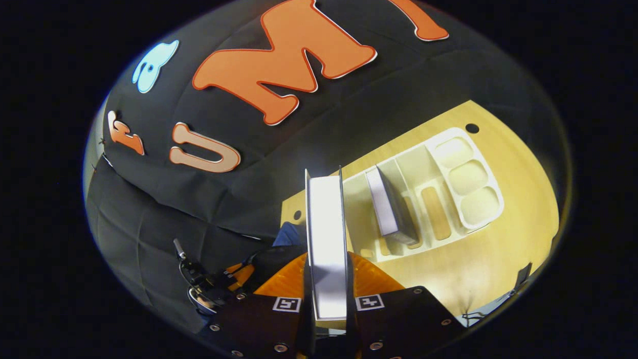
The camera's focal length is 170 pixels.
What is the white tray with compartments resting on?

A light wooden tabletop

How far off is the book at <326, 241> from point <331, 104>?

40.6 cm

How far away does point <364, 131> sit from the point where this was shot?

53.9 cm

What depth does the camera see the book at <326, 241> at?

13.3 cm

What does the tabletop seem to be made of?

It seems to be made of light-coloured wood.

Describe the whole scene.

A gripper with orange and black parts holds a white, book-like object with dark edges over a light wooden table. On the table is a white tray with compartments, and a similar book-like object is sitting in it. Dark fabric with large orange letters and a light blue letter fills the background.

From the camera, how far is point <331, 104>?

40.8 cm

